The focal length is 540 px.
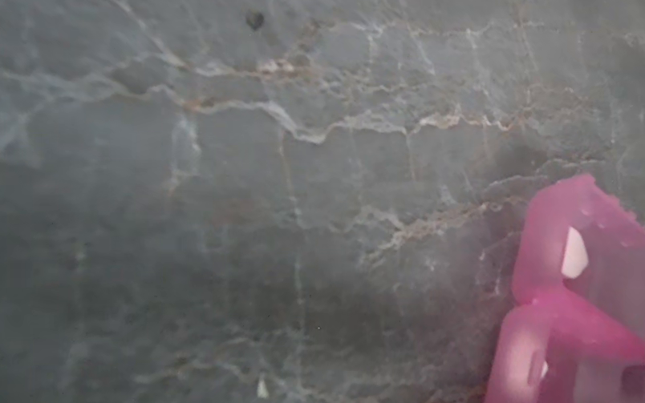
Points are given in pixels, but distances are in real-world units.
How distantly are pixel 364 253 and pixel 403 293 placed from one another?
0.46 inches

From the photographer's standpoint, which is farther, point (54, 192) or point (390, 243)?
point (390, 243)

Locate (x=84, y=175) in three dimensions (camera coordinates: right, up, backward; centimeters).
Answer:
(-3.2, 0.4, -9.3)

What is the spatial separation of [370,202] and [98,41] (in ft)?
0.169

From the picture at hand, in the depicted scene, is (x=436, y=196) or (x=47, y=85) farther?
(x=436, y=196)

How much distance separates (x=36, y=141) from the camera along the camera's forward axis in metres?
0.091

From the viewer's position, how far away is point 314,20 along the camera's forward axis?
0.375 ft

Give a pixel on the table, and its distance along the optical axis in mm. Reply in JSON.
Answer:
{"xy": [142, 114], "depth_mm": 98}

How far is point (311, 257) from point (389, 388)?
2.9 centimetres

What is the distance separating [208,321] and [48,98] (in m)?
0.038

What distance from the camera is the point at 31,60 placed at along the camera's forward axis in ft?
0.304

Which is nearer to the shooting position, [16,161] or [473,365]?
[16,161]

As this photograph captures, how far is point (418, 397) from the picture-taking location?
4.34 inches

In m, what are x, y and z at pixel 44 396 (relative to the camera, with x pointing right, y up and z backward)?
(-0.034, -0.024, -0.087)

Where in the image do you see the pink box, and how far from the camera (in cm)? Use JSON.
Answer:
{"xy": [566, 388], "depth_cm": 10.2}

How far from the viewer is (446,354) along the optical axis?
0.376ft

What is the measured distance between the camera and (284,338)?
3.97 inches

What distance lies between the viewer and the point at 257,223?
102mm

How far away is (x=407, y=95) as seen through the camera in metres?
0.122
